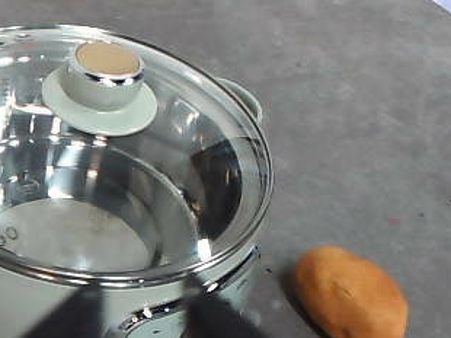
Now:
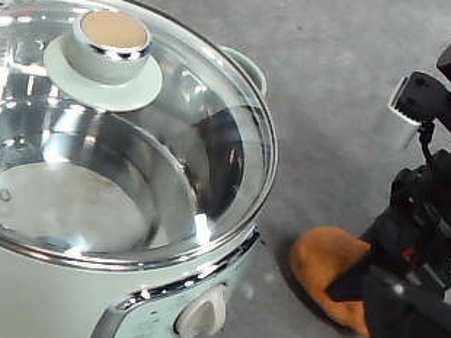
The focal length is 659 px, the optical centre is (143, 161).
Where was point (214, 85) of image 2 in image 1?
[209, 112]
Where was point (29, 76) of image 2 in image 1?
[31, 115]
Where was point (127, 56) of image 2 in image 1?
[121, 81]
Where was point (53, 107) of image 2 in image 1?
[55, 143]
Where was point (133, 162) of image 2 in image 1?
[134, 193]
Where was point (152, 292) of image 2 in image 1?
[153, 310]
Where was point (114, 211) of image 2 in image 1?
[117, 241]
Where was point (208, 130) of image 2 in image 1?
[206, 157]
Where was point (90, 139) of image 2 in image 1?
[92, 173]
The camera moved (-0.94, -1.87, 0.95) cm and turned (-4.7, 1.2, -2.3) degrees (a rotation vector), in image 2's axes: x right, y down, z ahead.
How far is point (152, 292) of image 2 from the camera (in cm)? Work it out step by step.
Same point in image 1: (153, 310)
Lens distortion: small
With the camera's turn undone = (153, 310) rotated by (4.7, -1.2, 2.3) degrees = (134, 254)
Shift in y = 254 - 292 = -38 px
Pixels from centre = 254 - 161 = 93 px
Depth = (focal length · move down - pixels from centre · move ahead) / shift = (659 · (-1.87) - 93 · 0.95) / (-38) = (-1232.33 - 88.35) / (-38) = -1320.68 / (-38) = 34.8 cm
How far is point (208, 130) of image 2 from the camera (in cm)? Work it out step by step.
Same point in image 1: (206, 157)
Lens distortion: small
With the camera's turn undone = (206, 157) rotated by (4.7, -1.2, 2.3) degrees = (193, 105)
Shift in y = 105 - 130 = -25 px
Pixels from centre = 105 - 161 = -56 px
Depth = (focal length · move down - pixels from centre · move ahead) / shift = (659 · (-1.87) - (-56) · 0.95) / (-25) = (-1232.33 - (-53.2)) / (-25) = -1179.13 / (-25) = 47.2 cm
